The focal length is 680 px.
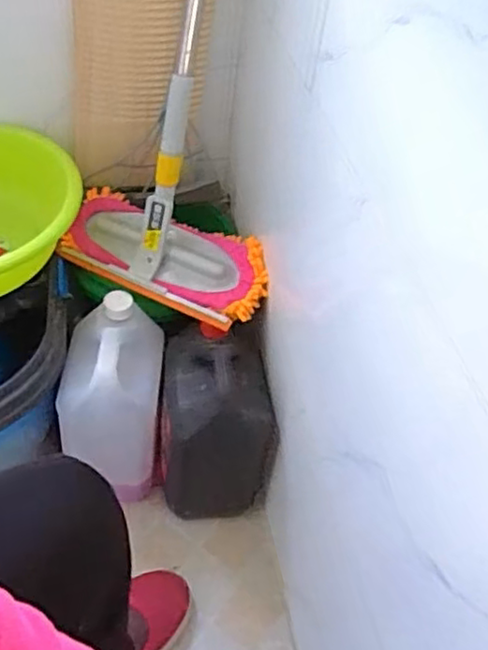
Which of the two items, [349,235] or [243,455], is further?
[349,235]

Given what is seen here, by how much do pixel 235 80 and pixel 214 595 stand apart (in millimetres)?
726

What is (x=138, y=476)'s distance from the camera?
3.160ft

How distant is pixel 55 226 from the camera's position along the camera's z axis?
843 millimetres

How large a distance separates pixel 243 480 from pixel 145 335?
23.0 centimetres

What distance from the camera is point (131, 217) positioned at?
987 millimetres

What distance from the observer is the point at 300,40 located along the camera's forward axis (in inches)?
36.35

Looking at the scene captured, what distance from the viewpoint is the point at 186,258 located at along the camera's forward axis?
0.947 m

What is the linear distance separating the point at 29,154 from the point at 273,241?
1.256ft

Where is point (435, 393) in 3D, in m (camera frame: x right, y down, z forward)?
(0.244, 0.083, 0.936)

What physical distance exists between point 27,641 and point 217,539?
29.02 inches

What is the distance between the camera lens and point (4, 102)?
1.014 meters

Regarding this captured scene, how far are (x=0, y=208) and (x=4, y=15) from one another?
27.9cm

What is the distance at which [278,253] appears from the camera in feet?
3.252

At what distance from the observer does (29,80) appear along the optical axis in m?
0.984

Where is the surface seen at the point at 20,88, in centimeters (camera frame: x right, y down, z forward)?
(-35.3, -37.3, 99.6)

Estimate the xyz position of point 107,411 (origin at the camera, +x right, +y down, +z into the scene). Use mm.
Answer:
(-177, 107, 870)

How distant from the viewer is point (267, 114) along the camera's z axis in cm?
100.4

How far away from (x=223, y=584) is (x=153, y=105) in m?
0.700
